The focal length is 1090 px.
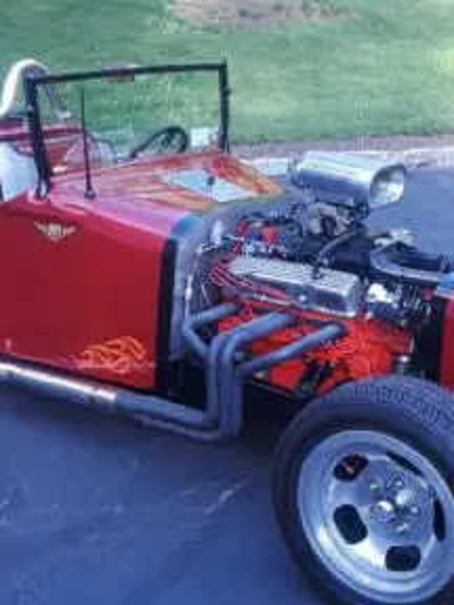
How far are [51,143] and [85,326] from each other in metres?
1.23

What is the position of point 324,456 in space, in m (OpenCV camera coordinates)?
(0.28, 0.45, 3.18)

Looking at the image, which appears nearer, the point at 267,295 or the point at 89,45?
the point at 267,295

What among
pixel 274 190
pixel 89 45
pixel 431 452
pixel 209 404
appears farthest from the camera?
pixel 89 45

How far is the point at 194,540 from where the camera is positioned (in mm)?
3562

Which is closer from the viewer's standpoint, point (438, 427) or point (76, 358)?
point (438, 427)

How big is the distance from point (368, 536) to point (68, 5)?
15.9 metres

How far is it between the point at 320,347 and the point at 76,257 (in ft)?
3.18

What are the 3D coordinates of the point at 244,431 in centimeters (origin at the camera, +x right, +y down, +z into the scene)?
(7, 52, 437)

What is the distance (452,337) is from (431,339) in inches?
3.2

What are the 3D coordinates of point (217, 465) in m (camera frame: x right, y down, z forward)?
(-0.04, 0.61, 4.09)

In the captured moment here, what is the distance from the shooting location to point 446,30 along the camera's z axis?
676 inches

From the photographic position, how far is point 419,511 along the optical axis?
310 centimetres

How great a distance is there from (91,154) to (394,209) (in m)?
3.78

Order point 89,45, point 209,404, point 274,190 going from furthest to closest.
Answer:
point 89,45 → point 274,190 → point 209,404

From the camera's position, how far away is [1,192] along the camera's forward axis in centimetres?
507

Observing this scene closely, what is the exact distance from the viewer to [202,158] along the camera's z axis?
4.65 m

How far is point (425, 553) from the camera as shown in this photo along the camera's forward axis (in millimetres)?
3106

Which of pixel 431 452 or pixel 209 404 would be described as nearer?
pixel 431 452

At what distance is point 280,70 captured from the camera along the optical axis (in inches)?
558

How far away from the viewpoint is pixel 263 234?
13.1ft

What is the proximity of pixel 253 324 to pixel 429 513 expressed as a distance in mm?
828

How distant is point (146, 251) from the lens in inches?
150
